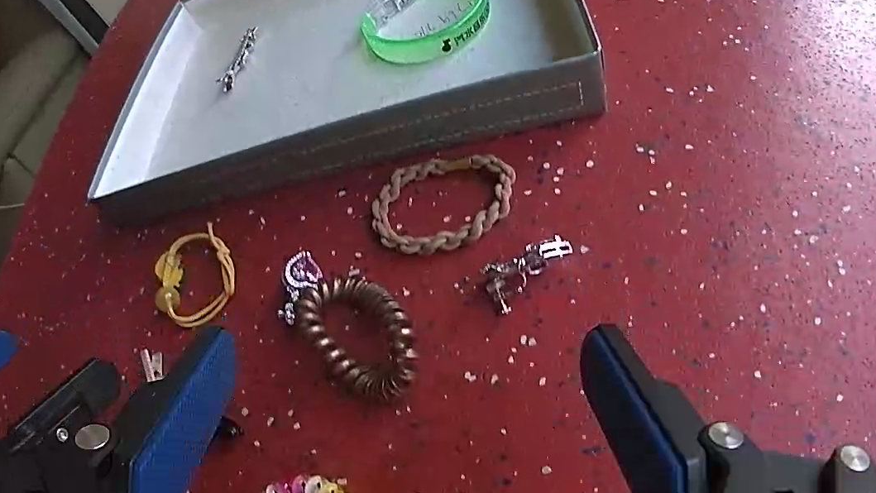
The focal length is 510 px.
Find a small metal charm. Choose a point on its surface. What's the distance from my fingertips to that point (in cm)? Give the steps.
Where the fingertips would meet: at (410, 338), depth: about 12.9 cm
Small metal charm: at (509, 276), depth: about 18.4 cm
Ahead = object depth - fingertip depth = 18.4 - 12.9 = 5.5 cm
Right of the fingertips: about 3.7 cm
Down from the fingertips: about -0.7 cm
Distance = sqrt(ahead^2 + right^2 + down^2) = sqrt(5.5^2 + 3.7^2 + (-0.7)^2) = 6.7 cm
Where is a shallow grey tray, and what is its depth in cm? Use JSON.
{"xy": [312, 105], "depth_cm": 28.1}
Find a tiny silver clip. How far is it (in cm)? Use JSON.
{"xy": [303, 273], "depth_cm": 20.9}
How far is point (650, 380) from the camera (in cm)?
8.5
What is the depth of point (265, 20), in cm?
36.1
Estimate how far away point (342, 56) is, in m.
0.296
